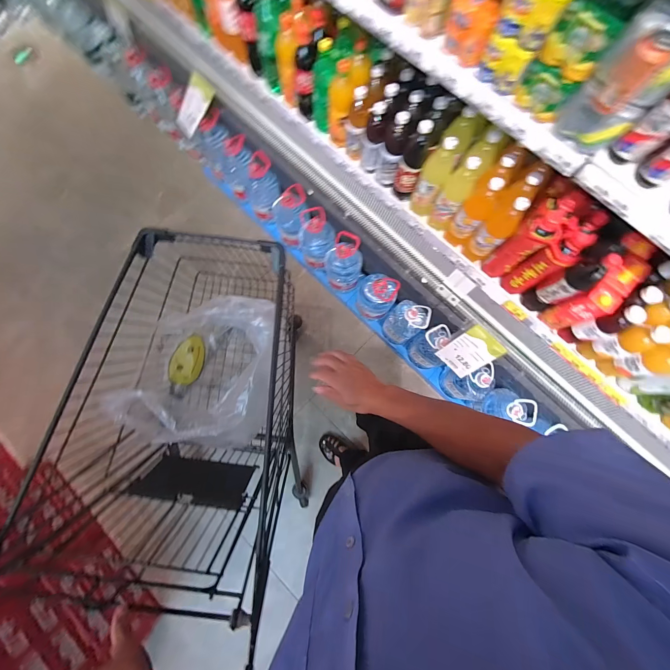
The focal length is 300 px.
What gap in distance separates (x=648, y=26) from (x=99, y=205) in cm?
188.0

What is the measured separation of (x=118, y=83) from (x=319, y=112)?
1.008m

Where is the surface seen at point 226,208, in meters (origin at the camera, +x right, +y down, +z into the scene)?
(-0.552, -0.645, 1.509)

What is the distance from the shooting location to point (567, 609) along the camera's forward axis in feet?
0.532

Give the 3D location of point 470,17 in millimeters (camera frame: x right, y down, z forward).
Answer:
(299, -702, 657)

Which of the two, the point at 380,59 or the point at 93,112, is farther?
the point at 93,112

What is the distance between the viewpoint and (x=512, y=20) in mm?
609

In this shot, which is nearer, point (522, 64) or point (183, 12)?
point (522, 64)

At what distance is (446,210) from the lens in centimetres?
96.6

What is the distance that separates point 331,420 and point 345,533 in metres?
1.029

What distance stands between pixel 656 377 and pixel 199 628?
177.2cm

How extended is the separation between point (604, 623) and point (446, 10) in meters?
1.046

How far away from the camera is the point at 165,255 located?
759 millimetres

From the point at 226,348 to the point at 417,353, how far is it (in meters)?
0.769

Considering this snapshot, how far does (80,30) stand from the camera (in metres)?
1.324

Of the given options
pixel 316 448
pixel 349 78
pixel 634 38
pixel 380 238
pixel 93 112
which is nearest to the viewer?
pixel 634 38

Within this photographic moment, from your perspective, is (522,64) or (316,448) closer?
(522,64)

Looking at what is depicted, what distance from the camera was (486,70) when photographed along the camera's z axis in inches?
27.73

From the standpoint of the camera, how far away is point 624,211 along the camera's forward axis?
69.3 centimetres

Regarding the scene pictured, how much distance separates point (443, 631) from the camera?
0.191m

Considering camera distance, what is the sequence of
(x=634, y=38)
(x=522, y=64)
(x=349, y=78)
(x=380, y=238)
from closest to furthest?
(x=634, y=38) < (x=522, y=64) < (x=349, y=78) < (x=380, y=238)

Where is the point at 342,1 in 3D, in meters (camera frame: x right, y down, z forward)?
(0.020, -0.892, 0.793)

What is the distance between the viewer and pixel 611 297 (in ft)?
2.619
